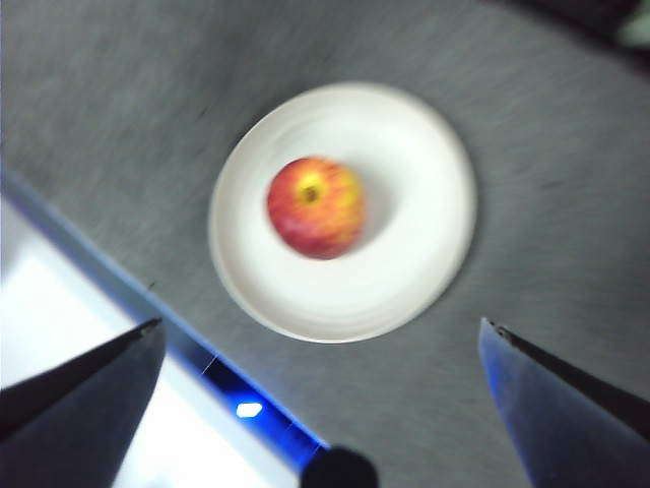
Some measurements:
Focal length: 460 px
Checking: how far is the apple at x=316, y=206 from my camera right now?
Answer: 30.1 centimeters
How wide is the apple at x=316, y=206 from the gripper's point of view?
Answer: 6.6 centimeters
